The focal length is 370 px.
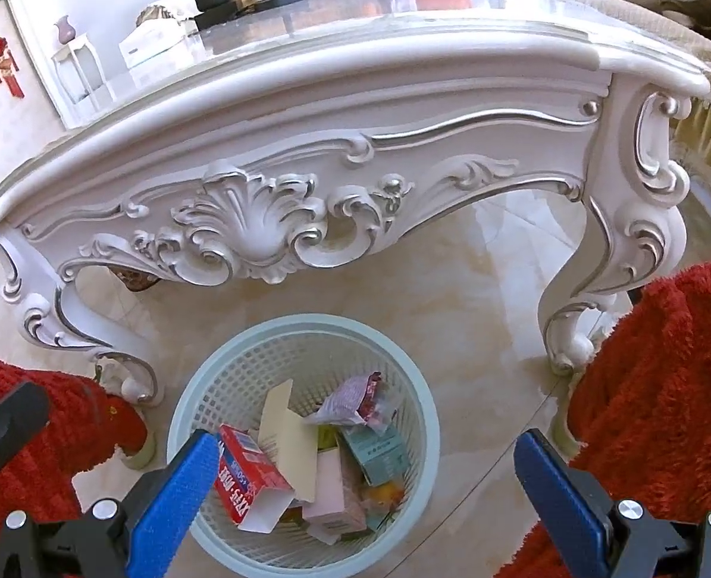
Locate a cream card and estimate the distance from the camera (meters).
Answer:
[287,439], 0.330 meters

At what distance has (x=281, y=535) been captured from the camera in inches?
12.88

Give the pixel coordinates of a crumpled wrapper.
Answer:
(354, 400)

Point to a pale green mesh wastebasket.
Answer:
(416,510)

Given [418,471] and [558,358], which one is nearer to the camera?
[418,471]

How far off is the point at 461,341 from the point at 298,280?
1.081ft

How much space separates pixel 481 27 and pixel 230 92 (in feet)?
0.480

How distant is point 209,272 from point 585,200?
36.0 cm

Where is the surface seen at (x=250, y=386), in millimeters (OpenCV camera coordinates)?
(-118, 107, 384)

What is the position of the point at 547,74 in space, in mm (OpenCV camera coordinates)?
(128, -152, 193)

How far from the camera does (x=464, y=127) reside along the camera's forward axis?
0.778 feet

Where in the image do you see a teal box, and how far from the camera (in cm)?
[384,455], 30.7 cm

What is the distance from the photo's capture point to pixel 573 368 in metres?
0.445

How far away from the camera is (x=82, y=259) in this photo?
1.078 ft

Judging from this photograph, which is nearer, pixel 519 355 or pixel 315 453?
pixel 315 453

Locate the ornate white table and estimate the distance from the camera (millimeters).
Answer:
(303, 135), 229 millimeters

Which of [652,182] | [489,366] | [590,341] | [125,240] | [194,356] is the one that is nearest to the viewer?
[652,182]

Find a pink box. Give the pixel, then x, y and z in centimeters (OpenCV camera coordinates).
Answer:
[330, 501], at (-2.5, 19.8, 30.0)

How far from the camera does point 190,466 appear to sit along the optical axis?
0.084m

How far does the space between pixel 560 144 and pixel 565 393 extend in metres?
0.384

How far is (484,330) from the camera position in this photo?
1.862 feet

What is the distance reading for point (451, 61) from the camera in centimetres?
18.0

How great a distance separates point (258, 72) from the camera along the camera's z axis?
0.170 meters
